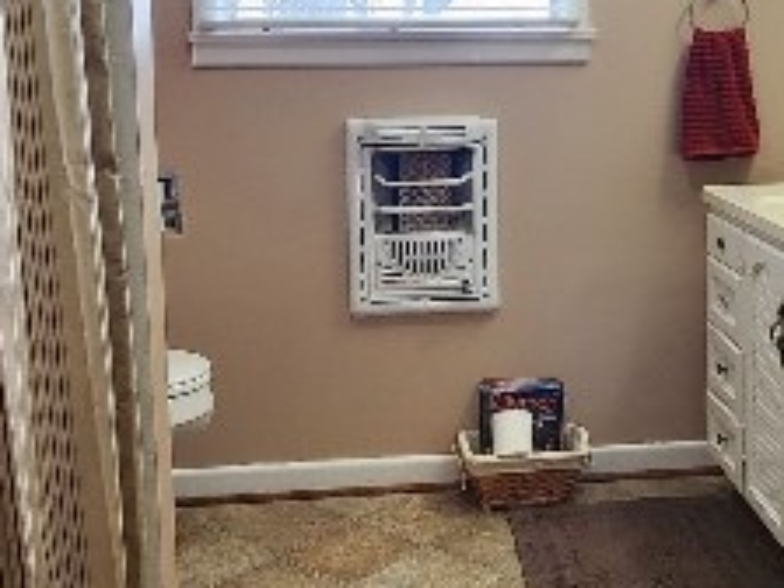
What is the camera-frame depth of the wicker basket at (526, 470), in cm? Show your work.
Edges: (457, 466), (590, 463)
Actual span parallel to the image plane ≈ 34.9 cm
Span in pixels = √((590 − 457)² + (466 − 463)²) = 133 px
Focal length ≈ 1140 px
Distance = focal length × actual span / span in pixels = 1140 × 34.9 / 133 = 299.1 cm
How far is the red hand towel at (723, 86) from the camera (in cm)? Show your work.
Edges: (716, 28), (719, 163)
Actual span parallel to the image plane ≈ 36.1 cm
Span in pixels = √((719 − 716)² + (163 − 28)²) = 135 px
Distance = focal length × actual span / span in pixels = 1140 × 36.1 / 135 = 304.8 cm
